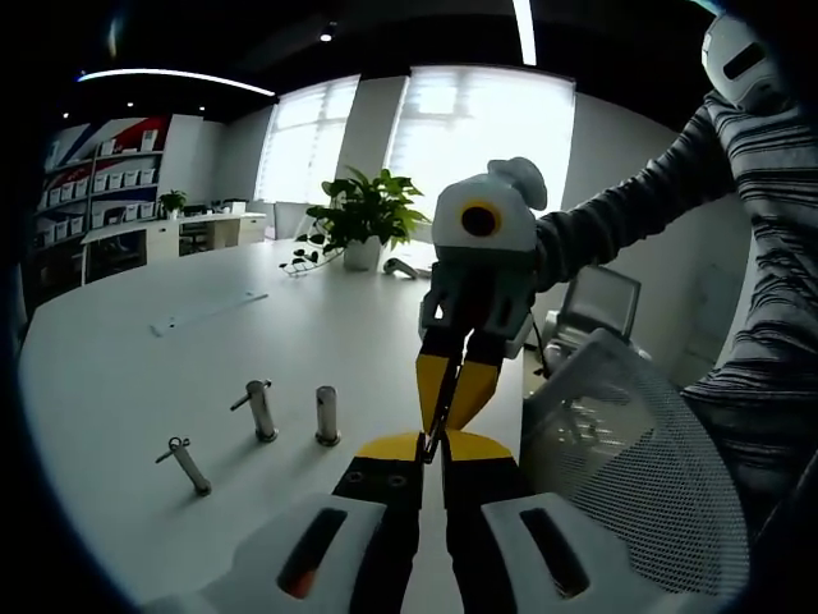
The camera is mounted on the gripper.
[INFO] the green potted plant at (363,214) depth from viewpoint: 82.2 cm.
